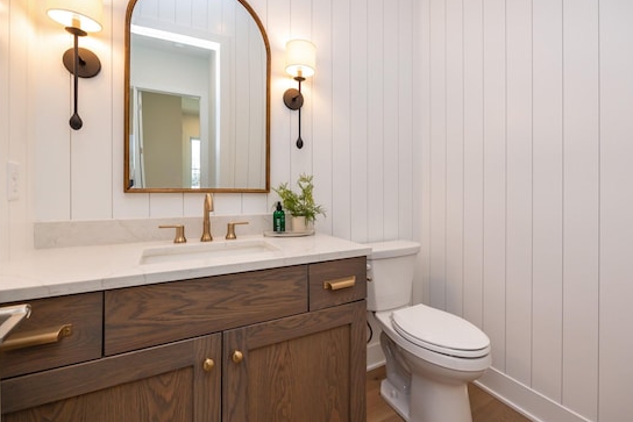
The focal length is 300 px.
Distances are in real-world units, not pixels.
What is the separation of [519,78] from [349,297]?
1378 millimetres

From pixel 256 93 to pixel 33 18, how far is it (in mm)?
845

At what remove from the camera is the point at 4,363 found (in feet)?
2.53

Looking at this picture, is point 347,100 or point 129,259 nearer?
point 129,259

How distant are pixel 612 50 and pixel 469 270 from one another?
122cm

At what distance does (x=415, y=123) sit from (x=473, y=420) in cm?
172

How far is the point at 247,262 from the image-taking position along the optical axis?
1001 millimetres

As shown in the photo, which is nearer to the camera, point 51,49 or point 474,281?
point 51,49

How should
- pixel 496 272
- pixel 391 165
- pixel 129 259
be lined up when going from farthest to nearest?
pixel 391 165, pixel 496 272, pixel 129 259

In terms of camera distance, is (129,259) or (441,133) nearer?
(129,259)

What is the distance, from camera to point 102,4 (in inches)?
48.9

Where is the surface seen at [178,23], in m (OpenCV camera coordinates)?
(-0.62, -0.85, 1.39)

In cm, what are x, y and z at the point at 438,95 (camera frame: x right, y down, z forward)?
(79, -75, 189)

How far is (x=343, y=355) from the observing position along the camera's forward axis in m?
1.21

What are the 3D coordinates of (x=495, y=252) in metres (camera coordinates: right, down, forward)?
(0.98, 0.23, 1.61)

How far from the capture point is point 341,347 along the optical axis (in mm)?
1203

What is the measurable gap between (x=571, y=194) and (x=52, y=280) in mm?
1864

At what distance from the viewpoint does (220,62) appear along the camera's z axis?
1.48 meters

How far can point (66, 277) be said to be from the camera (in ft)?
2.78

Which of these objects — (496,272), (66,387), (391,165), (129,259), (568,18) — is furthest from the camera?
(391,165)

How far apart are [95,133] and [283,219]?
85 cm

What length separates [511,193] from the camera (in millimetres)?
1516

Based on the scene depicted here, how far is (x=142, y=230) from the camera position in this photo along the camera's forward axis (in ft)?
4.48
